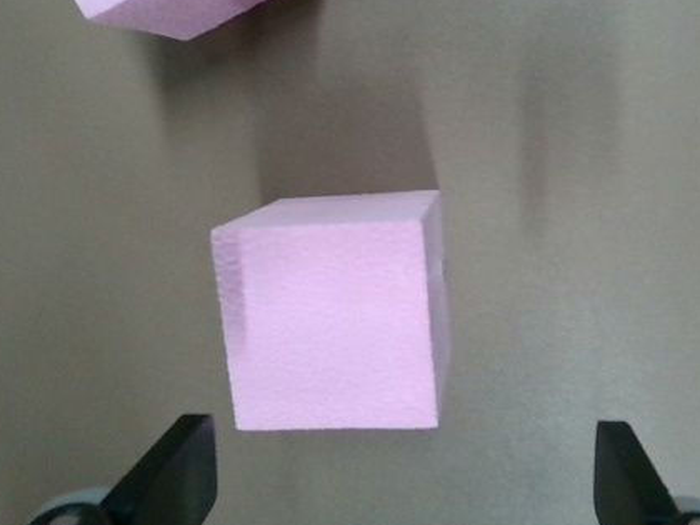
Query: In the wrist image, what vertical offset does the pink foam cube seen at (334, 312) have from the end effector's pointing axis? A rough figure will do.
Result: A correction of 33 mm up.
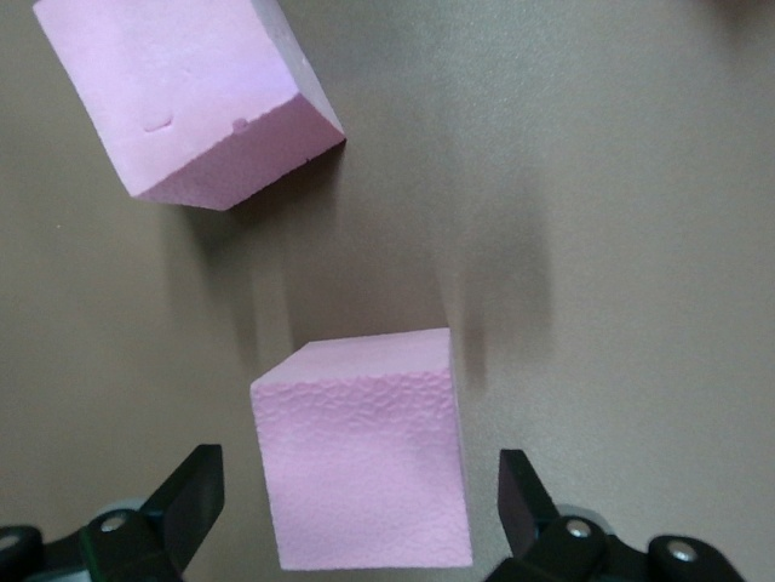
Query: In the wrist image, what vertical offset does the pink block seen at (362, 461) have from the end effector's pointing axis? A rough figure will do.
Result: A correction of 17 mm up.
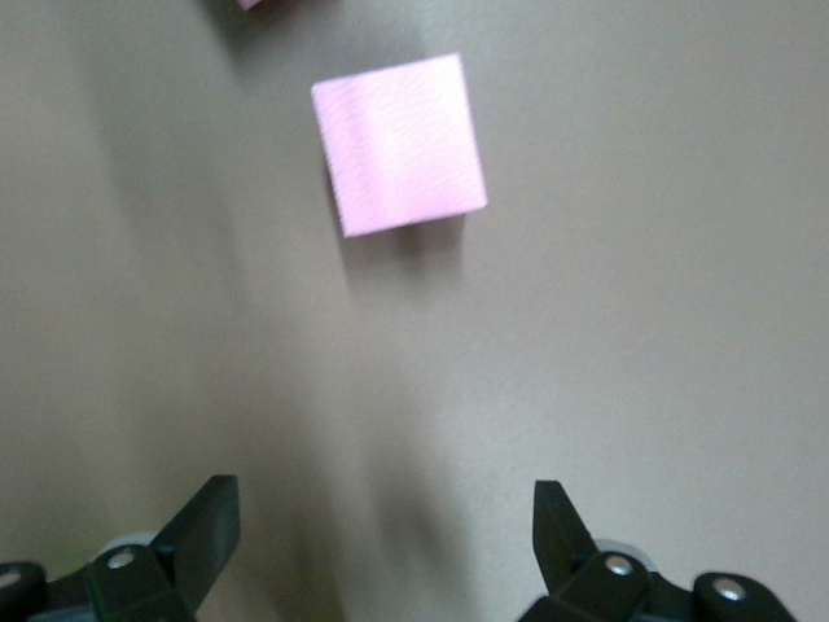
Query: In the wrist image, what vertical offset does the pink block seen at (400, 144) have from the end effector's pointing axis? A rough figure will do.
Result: A correction of 127 mm up.
